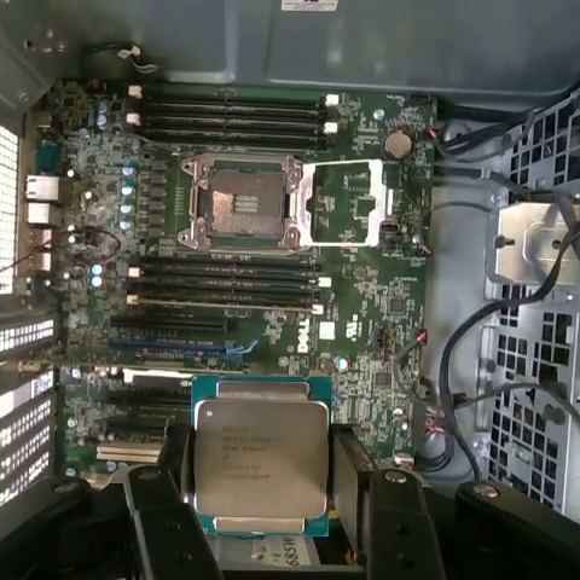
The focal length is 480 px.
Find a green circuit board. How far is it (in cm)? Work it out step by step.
Position in the image: (156, 307)
Endpoints: (59, 277), (424, 287)
Span in the image = √((424 - 59)² + (287 - 277)²) = 365 px
Actual span ≈ 28.3 cm
Distance = focal length · actual span / span in the image = 480 · 28.3 / 365 = 37.2 cm
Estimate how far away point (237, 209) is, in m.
0.372
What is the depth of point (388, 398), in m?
0.377
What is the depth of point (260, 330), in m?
0.376
